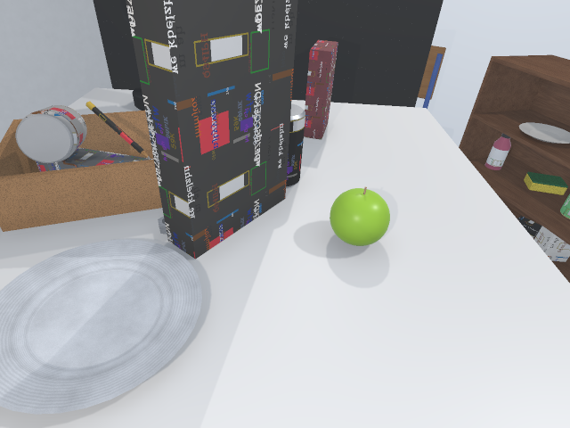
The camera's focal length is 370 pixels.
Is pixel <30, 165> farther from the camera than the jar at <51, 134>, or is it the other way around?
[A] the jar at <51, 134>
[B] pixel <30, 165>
B
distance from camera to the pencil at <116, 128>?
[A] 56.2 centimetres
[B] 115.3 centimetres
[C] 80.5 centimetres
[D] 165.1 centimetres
A
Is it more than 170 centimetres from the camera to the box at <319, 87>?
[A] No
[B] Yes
A
